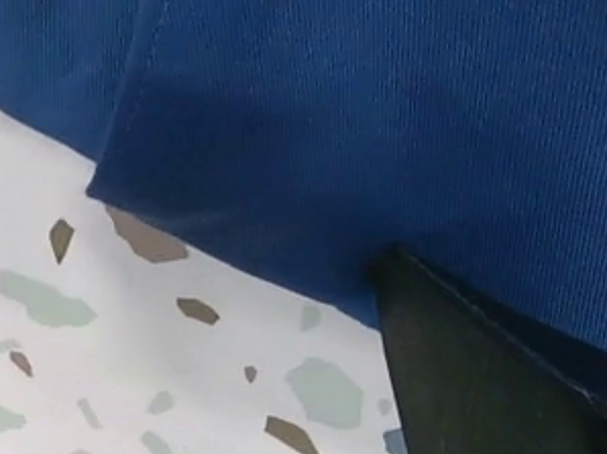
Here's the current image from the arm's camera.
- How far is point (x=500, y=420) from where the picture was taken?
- Looks like 9.8 cm.
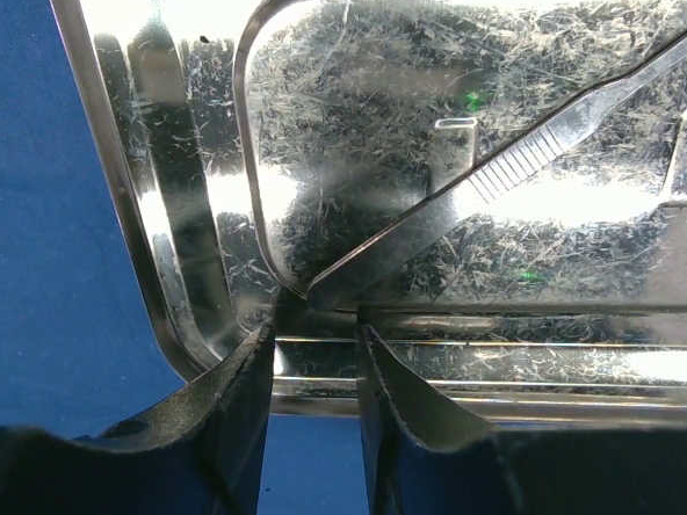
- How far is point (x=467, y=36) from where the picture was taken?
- Looks like 10.5 cm.
